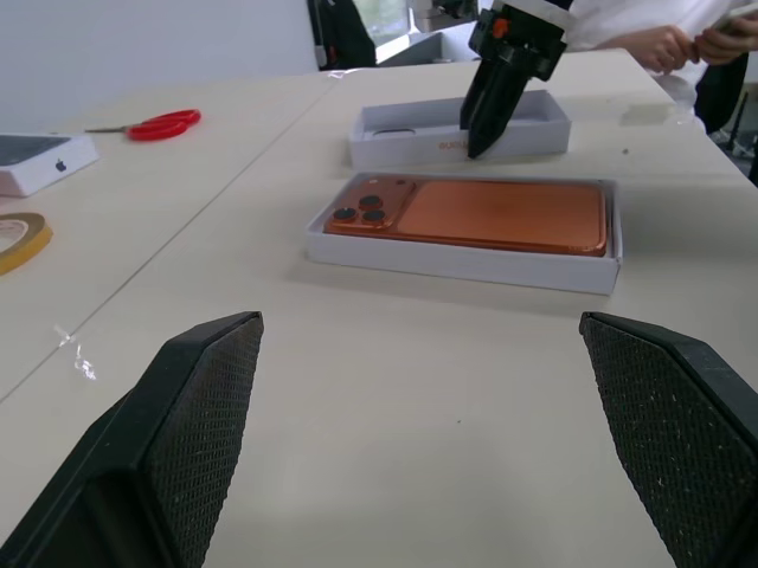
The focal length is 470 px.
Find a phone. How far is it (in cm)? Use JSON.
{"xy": [441, 207], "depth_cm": 29.1}
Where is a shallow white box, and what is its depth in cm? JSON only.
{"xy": [593, 275], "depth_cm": 23.6}
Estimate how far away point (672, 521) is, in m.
0.07
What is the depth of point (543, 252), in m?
0.25
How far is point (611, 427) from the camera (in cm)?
9.1
